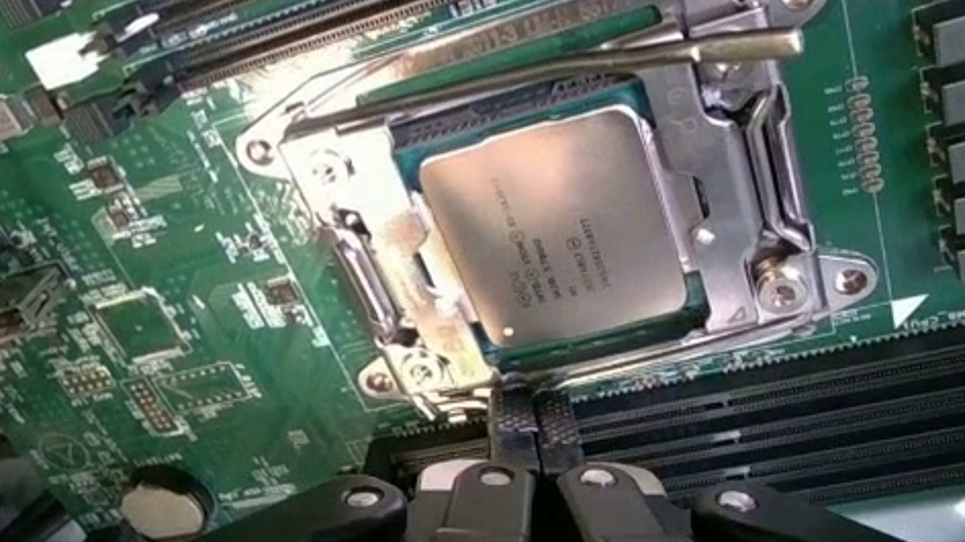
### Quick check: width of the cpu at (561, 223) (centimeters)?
Edge to edge, the cpu at (561, 223) spans 3.9 cm.

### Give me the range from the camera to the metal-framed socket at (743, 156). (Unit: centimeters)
The range from the camera to the metal-framed socket at (743, 156) is 13.2 cm.

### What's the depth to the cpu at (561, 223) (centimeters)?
From the lens, the cpu at (561, 223) is about 13.8 cm away.

